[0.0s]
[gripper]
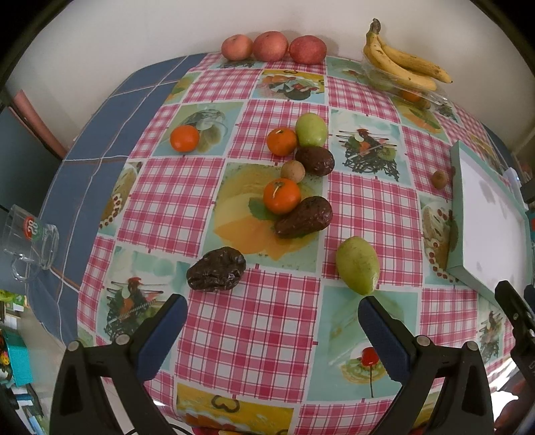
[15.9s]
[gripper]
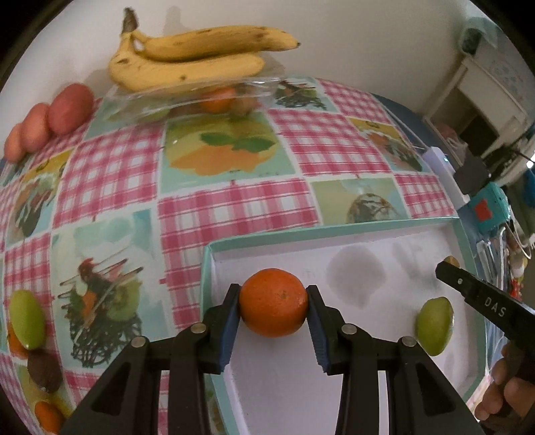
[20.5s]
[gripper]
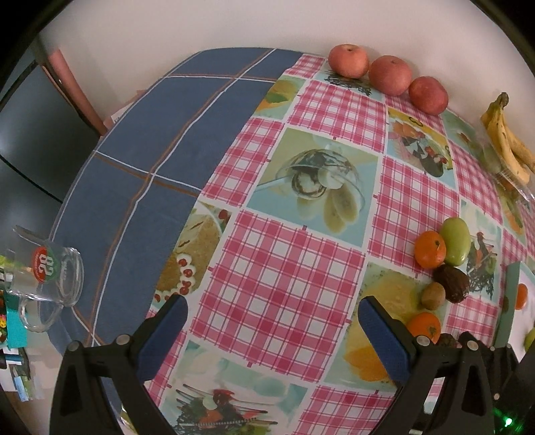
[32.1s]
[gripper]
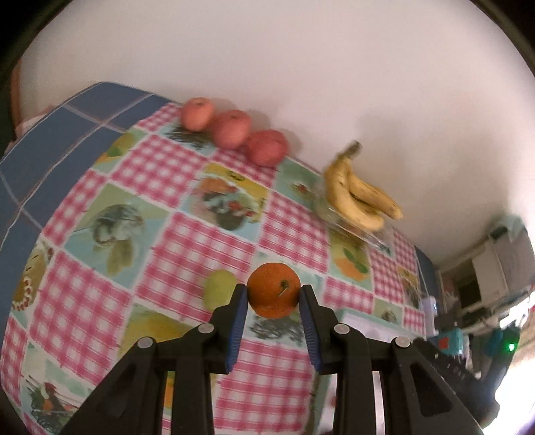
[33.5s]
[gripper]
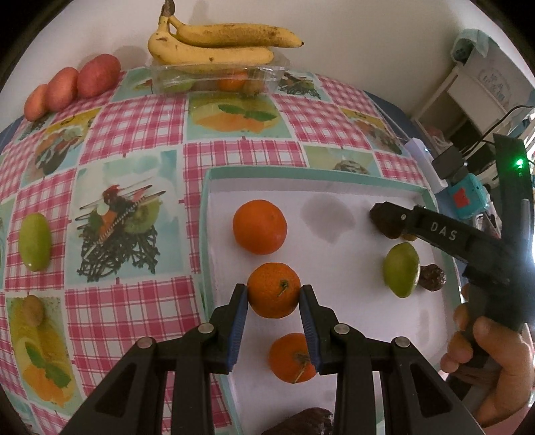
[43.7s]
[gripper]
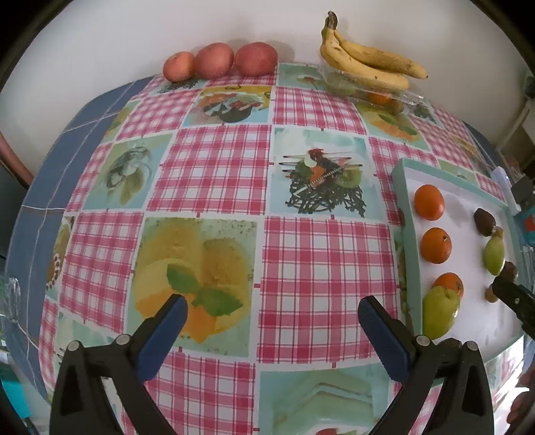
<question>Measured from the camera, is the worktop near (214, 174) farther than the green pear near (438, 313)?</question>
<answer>Yes</answer>
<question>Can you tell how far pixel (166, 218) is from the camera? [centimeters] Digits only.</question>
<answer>17.7</answer>
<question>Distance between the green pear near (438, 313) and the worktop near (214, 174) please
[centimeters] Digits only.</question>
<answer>23.6</answer>
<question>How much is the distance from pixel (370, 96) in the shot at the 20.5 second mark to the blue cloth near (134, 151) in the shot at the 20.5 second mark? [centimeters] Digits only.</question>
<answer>36.6</answer>
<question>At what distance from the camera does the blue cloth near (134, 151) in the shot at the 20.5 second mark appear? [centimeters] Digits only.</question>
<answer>23.0</answer>
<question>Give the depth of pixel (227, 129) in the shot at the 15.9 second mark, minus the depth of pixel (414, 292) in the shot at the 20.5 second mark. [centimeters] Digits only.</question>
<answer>2.9</answer>
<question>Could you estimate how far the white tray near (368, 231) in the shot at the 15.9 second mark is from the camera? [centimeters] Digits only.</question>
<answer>15.0</answer>
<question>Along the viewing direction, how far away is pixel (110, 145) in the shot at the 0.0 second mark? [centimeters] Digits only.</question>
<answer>26.0</answer>
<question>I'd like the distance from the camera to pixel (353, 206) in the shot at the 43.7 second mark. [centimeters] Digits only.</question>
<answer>18.7</answer>
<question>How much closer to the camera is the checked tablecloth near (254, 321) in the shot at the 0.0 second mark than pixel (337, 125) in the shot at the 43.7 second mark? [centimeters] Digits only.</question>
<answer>5.3</answer>
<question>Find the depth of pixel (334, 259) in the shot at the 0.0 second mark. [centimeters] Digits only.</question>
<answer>19.1</answer>
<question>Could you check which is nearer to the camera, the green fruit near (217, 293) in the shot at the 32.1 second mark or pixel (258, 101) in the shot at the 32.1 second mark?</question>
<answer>green fruit near (217, 293) in the shot at the 32.1 second mark</answer>
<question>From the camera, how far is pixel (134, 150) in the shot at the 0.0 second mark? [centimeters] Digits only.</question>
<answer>24.9</answer>
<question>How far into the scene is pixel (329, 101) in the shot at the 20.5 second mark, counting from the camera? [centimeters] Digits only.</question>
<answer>23.0</answer>
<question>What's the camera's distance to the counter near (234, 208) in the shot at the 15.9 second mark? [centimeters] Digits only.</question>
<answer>14.9</answer>
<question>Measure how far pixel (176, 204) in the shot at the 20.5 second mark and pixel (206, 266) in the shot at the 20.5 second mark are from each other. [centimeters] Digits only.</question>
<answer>7.6</answer>
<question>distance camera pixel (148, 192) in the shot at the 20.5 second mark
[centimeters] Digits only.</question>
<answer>20.4</answer>
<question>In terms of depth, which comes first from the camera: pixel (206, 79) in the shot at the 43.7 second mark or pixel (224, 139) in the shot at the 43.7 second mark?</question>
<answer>pixel (224, 139) in the shot at the 43.7 second mark</answer>
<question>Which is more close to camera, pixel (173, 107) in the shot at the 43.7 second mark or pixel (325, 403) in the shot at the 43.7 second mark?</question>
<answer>pixel (325, 403) in the shot at the 43.7 second mark</answer>
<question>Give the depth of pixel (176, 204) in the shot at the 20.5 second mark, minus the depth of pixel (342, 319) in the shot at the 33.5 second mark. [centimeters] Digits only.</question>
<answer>4.1</answer>
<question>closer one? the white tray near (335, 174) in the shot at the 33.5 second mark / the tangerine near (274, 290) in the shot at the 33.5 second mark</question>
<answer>tangerine</answer>
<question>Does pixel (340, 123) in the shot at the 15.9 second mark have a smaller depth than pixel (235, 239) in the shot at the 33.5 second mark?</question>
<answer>No</answer>
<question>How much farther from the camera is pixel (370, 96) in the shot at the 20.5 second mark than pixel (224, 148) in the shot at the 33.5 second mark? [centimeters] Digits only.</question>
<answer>5.7</answer>
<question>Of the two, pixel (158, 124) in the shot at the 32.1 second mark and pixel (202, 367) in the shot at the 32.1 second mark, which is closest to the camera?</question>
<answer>pixel (202, 367) in the shot at the 32.1 second mark</answer>
